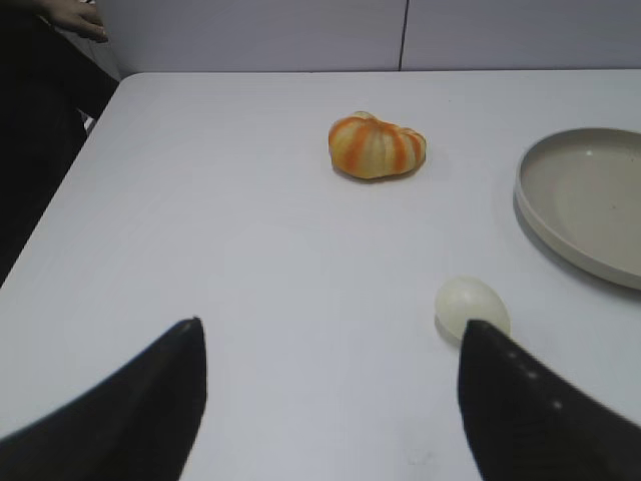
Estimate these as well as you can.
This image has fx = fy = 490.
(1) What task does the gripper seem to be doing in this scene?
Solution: It seems to be reaching to pick up the egg-shaped object, perhaps to put it on the plate.
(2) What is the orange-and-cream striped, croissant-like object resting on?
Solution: It is resting on a white tabletop.
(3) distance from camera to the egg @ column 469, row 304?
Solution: about 14.6 inches
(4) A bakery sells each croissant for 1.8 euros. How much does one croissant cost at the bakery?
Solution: One croissant costs 1.8 euros.
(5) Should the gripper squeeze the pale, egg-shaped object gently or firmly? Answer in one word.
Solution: Gently
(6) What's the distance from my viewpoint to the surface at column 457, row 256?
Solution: about 17.4 inches
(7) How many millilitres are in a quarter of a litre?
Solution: 250 millilitres
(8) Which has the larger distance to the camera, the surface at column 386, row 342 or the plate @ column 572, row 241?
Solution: the plate @ column 572, row 241
